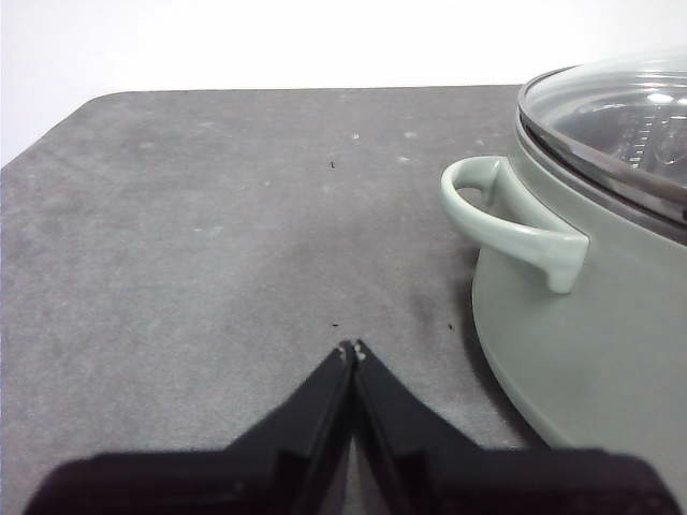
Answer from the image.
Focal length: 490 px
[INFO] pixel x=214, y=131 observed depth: 0.59 metres
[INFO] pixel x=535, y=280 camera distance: 0.19 metres
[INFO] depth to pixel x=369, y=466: 0.10 metres
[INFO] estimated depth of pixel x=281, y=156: 0.52 metres
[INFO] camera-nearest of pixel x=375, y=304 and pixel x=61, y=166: pixel x=375, y=304
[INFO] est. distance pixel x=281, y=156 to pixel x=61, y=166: 0.23 metres
